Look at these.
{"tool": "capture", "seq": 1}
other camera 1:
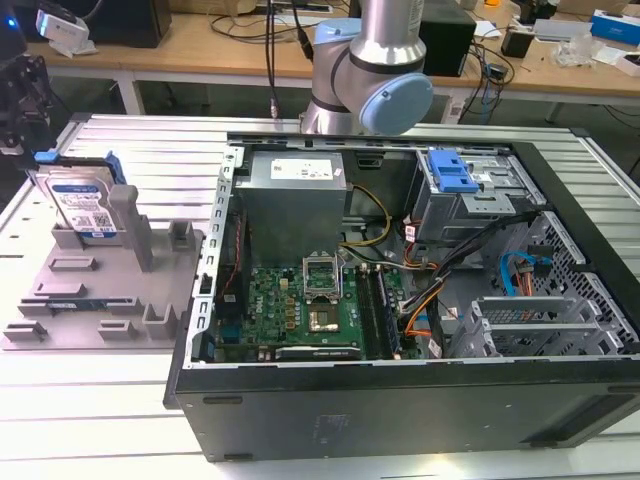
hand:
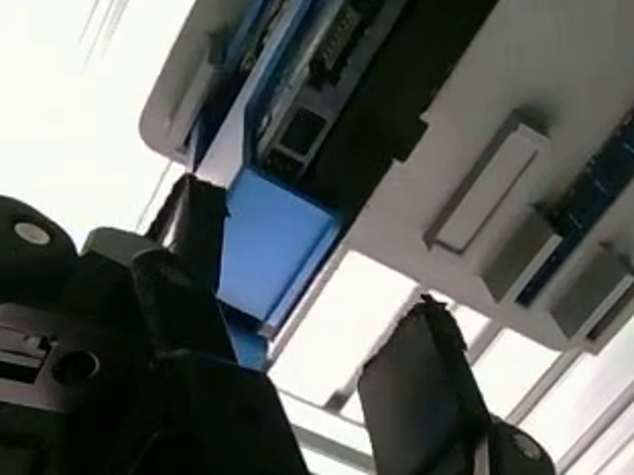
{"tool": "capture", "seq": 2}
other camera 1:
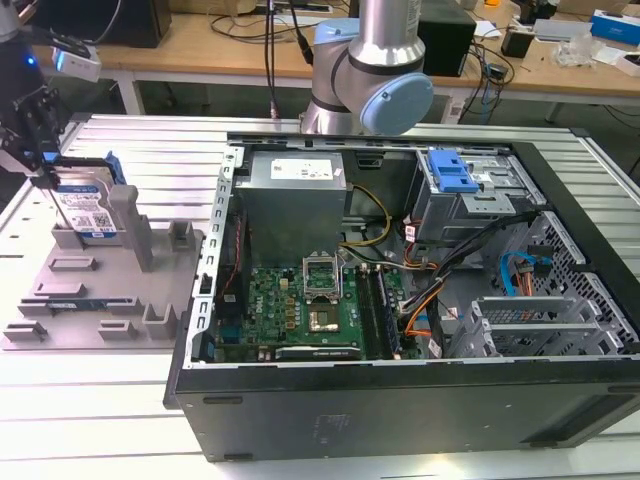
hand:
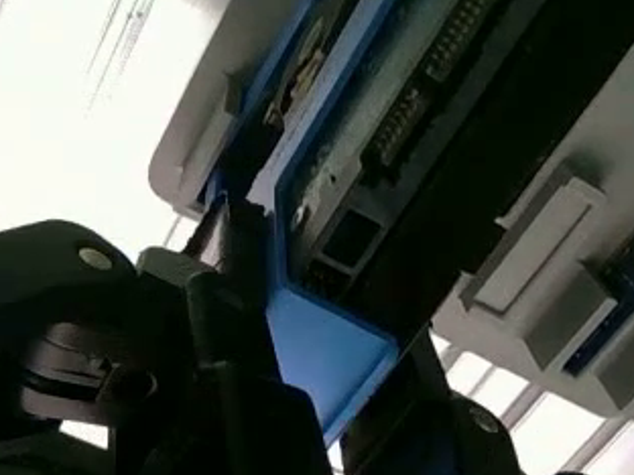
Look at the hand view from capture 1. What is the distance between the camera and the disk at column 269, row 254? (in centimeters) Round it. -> 15
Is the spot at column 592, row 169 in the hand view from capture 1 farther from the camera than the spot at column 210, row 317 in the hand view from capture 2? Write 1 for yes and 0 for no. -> 1
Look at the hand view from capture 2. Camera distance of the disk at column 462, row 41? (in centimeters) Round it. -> 10
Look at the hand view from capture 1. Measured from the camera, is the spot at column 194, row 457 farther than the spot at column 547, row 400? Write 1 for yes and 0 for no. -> 0
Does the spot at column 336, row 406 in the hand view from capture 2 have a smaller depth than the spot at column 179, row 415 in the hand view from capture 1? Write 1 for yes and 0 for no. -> 0
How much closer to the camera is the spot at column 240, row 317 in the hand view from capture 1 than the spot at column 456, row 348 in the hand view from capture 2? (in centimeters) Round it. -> 15
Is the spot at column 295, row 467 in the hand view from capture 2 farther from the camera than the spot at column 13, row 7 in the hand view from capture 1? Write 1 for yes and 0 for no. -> 0
